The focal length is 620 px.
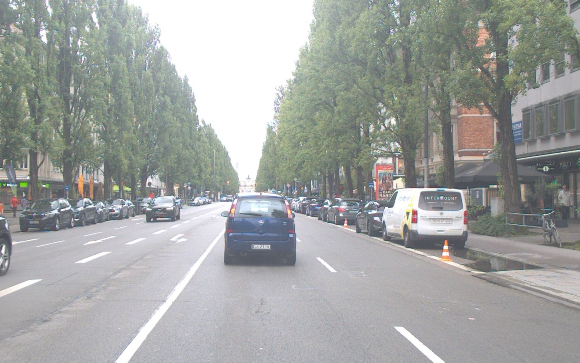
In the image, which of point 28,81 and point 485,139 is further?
point 485,139

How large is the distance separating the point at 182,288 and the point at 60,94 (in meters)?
48.6

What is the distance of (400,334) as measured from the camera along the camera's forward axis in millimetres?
7025

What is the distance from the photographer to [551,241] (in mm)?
20644

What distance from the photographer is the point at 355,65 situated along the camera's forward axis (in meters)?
44.2

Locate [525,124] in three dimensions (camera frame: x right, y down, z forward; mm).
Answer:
(14669, -3409, 39277)

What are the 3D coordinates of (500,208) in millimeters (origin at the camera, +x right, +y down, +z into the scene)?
(9441, 1146, 28109)

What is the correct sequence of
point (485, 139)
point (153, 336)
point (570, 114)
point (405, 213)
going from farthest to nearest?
point (485, 139) → point (570, 114) → point (405, 213) → point (153, 336)

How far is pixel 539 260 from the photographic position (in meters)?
15.6

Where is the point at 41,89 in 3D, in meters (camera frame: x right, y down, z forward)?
(-18.33, -6.45, 45.30)

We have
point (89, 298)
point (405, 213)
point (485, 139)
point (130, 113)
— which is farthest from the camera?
point (130, 113)

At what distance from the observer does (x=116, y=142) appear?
6874cm

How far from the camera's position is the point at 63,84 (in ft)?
177

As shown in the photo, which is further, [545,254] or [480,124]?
[480,124]

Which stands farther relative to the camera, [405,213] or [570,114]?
[570,114]

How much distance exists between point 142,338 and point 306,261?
8.73 meters

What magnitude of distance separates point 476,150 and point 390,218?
31.5m

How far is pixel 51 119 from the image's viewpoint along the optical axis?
49.0 metres

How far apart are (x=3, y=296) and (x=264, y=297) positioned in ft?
13.5

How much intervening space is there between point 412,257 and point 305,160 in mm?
58073

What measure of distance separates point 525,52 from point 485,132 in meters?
33.2

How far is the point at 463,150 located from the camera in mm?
51557

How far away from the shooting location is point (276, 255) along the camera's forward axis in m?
14.1
